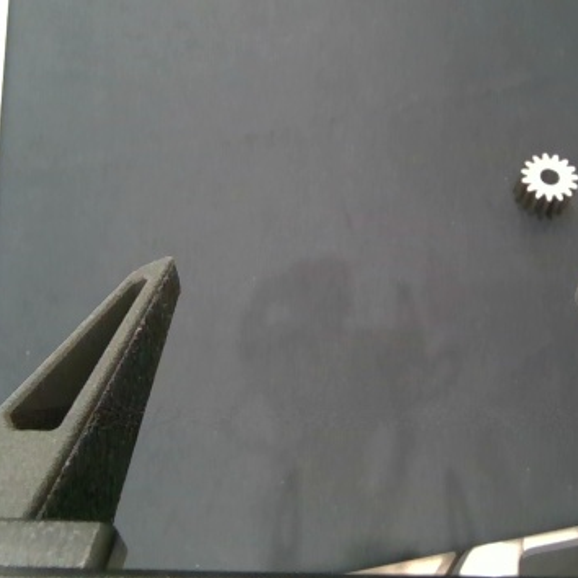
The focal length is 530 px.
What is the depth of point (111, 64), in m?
0.504
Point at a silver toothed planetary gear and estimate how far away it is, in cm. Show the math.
Position in the image: (547, 185)
Edge pixels: (537, 210), (557, 155)
Size in pixels = √((557 − 537)² + (210 − 155)²) = 59 px
True size ≈ 4.5 cm
Distance from the camera = focal length × true size / size in pixels = 530 × 4.5 / 59 = 40.4 cm
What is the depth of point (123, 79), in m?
0.496
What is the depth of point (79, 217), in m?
0.442
